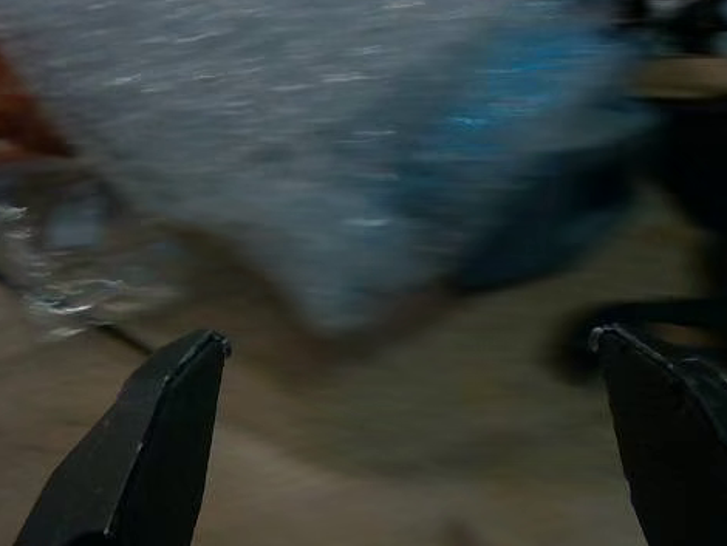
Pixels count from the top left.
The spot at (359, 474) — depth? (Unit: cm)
The depth is 17.2 centimeters.
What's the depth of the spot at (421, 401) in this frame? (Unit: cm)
I'd say 19.0 centimeters.
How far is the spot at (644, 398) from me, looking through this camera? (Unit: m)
It's 0.093 meters away.
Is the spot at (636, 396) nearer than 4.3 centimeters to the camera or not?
No
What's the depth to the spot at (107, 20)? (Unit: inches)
8.4 inches.
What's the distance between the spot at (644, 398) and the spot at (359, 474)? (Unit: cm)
They're about 9.6 centimeters apart.
